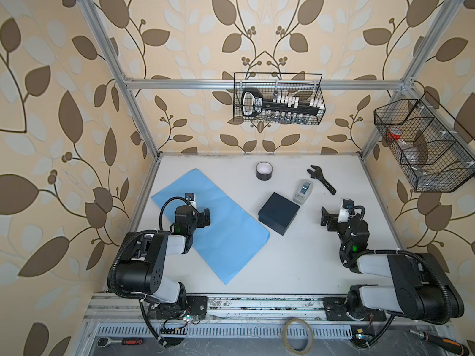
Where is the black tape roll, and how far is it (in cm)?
(264, 169), 114.5 cm
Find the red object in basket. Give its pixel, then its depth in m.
(393, 134), 0.815 m
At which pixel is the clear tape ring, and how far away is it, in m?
(308, 328), 0.680 m
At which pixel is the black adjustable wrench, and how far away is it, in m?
(317, 173), 1.127 m
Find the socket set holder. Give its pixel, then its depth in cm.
(281, 109), 85.8 cm
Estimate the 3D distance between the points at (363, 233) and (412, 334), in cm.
37.9
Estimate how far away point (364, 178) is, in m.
1.126
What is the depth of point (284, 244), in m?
0.918
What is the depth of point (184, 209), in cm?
76.0
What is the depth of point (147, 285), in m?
0.447
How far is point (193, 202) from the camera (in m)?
0.863
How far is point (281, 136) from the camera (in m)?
1.169
